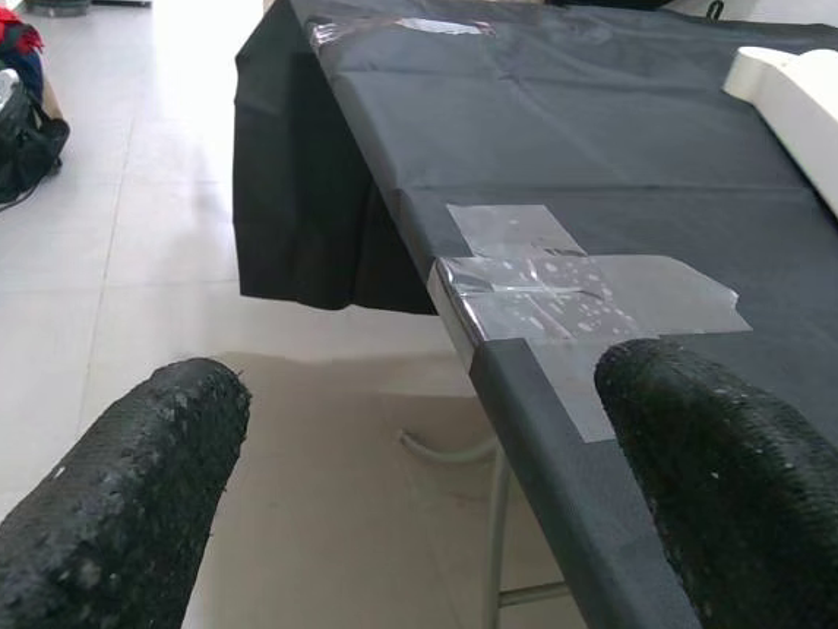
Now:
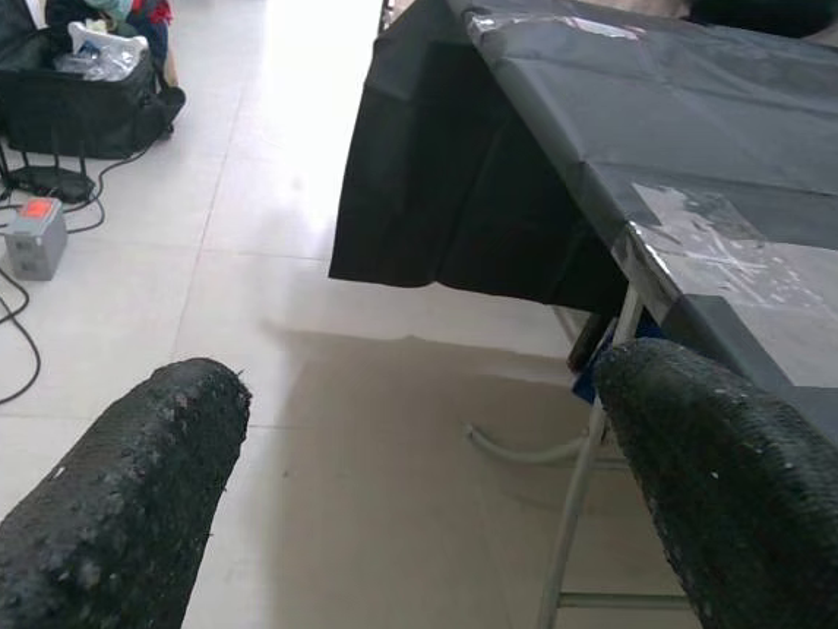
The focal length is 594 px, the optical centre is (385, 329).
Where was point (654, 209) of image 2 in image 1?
[467, 237]
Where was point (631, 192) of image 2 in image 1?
[446, 219]
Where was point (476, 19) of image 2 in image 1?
[316, 30]
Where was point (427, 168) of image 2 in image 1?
[310, 181]
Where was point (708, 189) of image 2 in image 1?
[531, 201]
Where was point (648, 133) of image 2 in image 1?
[477, 143]
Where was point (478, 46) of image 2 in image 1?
[319, 59]
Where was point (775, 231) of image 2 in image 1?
[595, 242]
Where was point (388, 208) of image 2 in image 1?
[278, 226]
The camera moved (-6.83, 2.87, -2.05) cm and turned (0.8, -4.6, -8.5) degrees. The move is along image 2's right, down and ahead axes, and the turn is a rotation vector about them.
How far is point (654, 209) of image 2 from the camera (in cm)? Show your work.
In image 1: (467, 237)
Lens distortion: small
Corrected for the turn = (467, 237) rotated by (-0.8, 4.6, 8.5) degrees = (528, 261)
Disparity in x = 528 - 654 = -126 px
Pixels from centre = 528 - 385 = 143 px
Depth = (focal length × move right - pixels from centre × move ahead) / disparity = (594 × (-6.83) - 143 × (-2.05)) / (-126) = (-4057.02 - (-293.15)) / (-126) = -3763.87 / (-126) = 29.9 cm
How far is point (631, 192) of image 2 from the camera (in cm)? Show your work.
In image 1: (446, 219)
Lens distortion: small
Corrected for the turn = (446, 219) rotated by (-0.8, 4.6, 8.5) degrees = (510, 240)
Disparity in x = 510 - 631 = -121 px
Pixels from centre = 510 - 385 = 125 px
Depth = (focal length × move right - pixels from centre × move ahead) / disparity = (594 × (-6.83) - 125 × (-2.05)) / (-121) = (-4057.02 - (-256.25)) / (-121) = -3800.77 / (-121) = 31.4 cm
